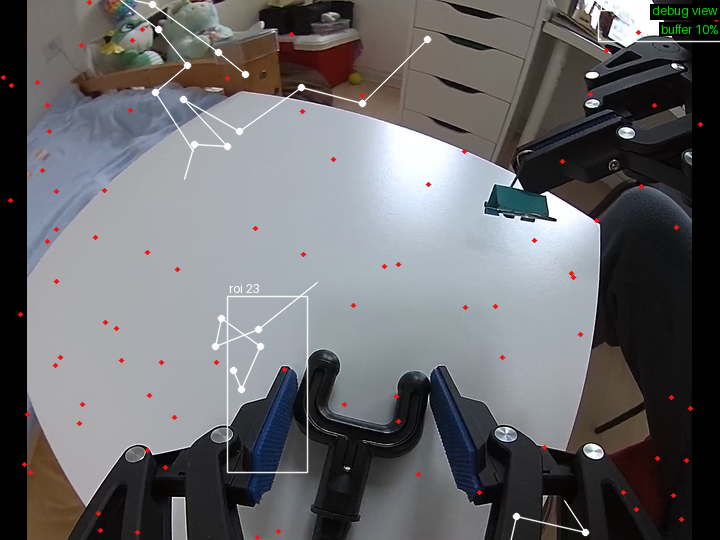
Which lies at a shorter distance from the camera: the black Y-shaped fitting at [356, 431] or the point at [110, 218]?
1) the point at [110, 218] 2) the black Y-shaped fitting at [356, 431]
2) the black Y-shaped fitting at [356, 431]

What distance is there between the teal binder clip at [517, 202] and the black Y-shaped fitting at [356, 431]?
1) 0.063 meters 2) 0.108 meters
2) 0.108 meters

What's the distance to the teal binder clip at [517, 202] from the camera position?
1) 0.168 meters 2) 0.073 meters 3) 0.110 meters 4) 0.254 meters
3) 0.110 meters

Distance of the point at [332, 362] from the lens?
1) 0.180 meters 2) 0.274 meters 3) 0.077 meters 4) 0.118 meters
4) 0.118 meters

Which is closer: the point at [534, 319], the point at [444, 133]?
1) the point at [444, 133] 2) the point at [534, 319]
2) the point at [534, 319]

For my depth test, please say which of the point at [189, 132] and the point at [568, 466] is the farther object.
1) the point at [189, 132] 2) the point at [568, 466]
1) the point at [189, 132]

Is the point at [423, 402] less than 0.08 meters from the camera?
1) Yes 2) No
2) No

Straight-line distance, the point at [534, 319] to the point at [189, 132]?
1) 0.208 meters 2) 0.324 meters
2) 0.324 meters

